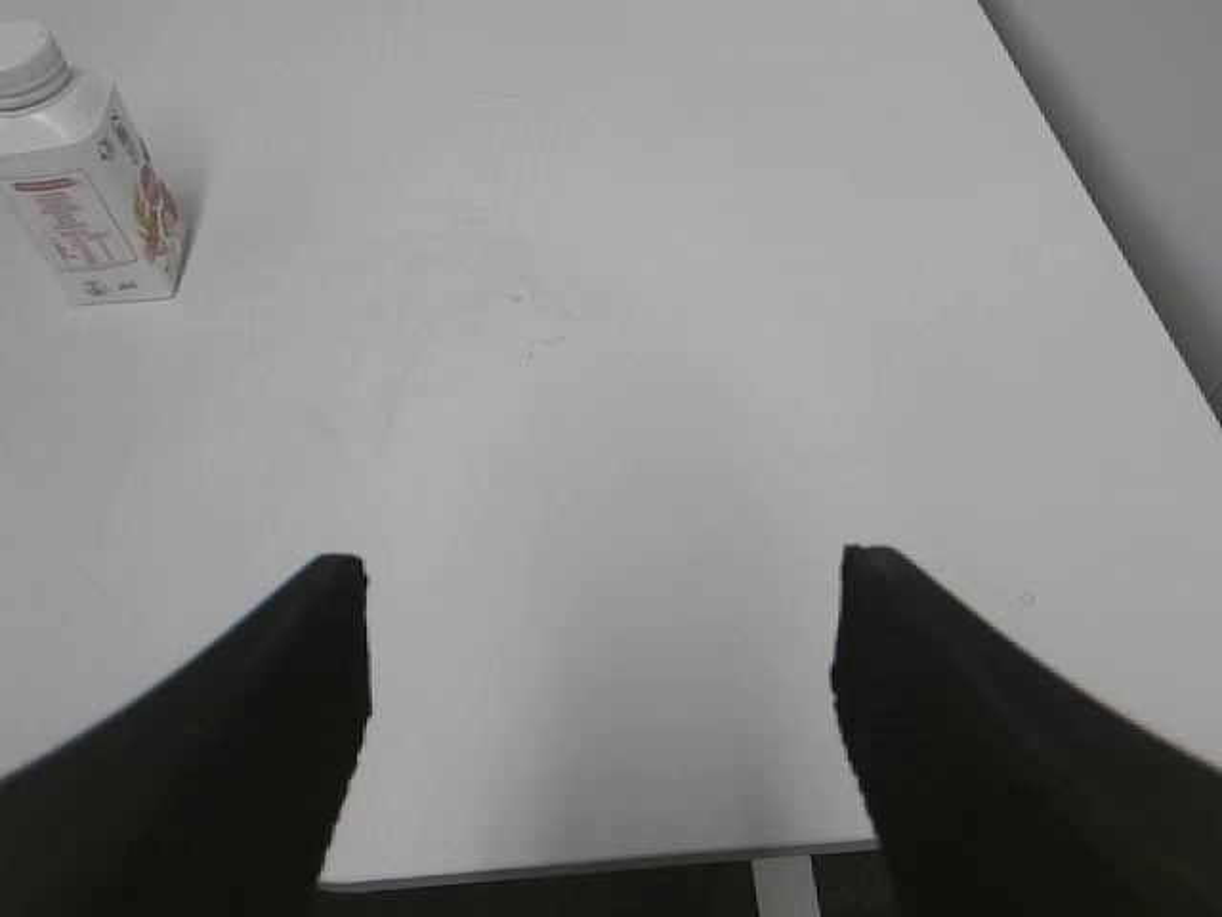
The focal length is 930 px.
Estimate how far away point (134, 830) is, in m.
0.064
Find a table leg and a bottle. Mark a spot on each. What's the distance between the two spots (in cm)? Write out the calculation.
Table leg: pixel (783, 887), depth: about 32.7 cm
Bottle: pixel (92, 199), depth: about 41.3 cm
Offset in the image plane: about 38.6 cm
Depth offset = 41.3 - 32.7 = 8.6 cm
Total distance = sqrt(offset in the image plane^2 + depth offset^2) = sqrt(38.6^2 + 8.6^2) = 39.5 cm
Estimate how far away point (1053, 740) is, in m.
0.077
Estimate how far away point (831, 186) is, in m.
0.522
